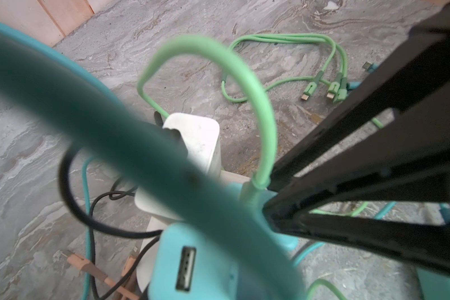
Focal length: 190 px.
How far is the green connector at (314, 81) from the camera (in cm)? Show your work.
Physical size ~ 3.8 cm
Edge pixels: (304, 99), (321, 70)
Apparent size = sqrt((321 - 304)**2 + (99 - 70)**2) = 34 px
Depth = focal length * physical size / apparent size = 190 * 3.8 / 34 = 21.2 cm
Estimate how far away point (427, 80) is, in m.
0.07
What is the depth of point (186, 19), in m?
0.28
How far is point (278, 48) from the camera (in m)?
0.25
